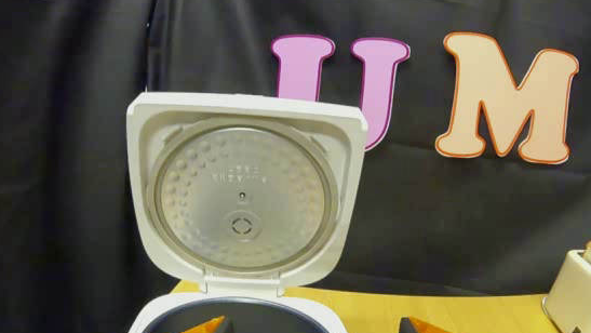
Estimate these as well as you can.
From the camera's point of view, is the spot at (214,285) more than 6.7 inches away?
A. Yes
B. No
A

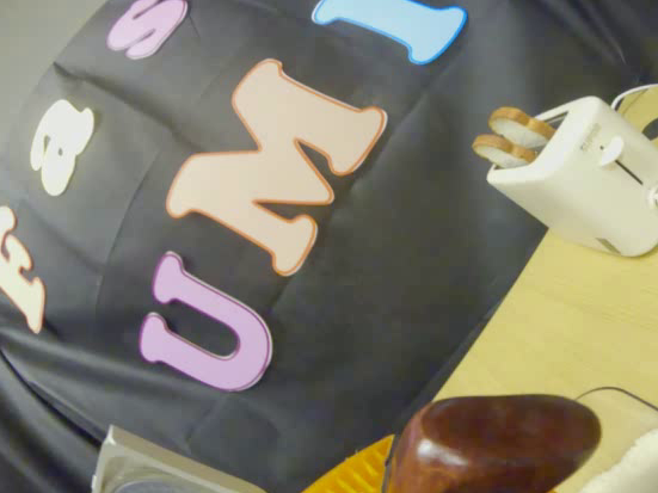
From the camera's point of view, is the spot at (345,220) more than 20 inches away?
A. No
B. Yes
B

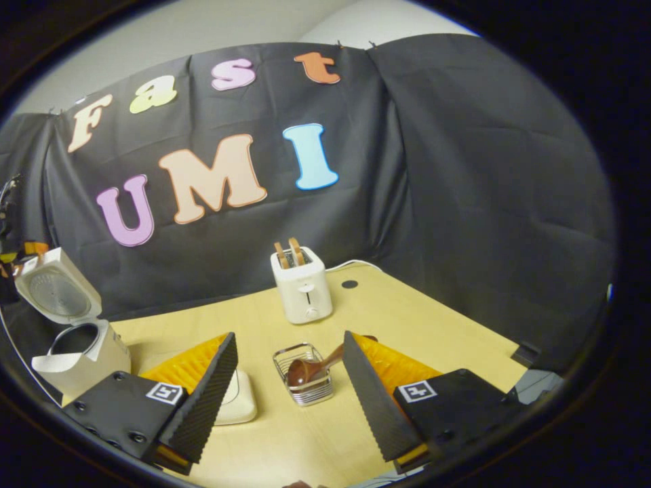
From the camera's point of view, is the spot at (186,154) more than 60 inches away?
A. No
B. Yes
A

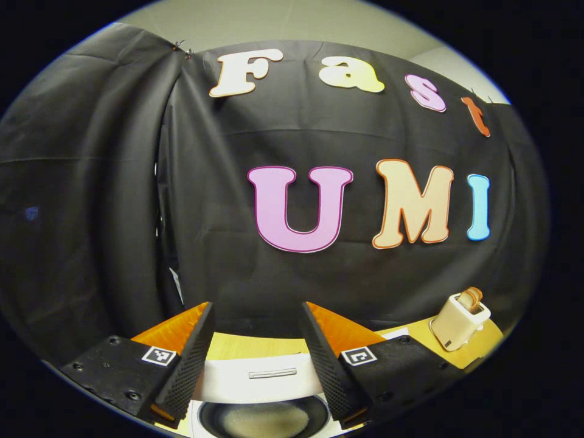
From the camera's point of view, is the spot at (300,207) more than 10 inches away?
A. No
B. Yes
B

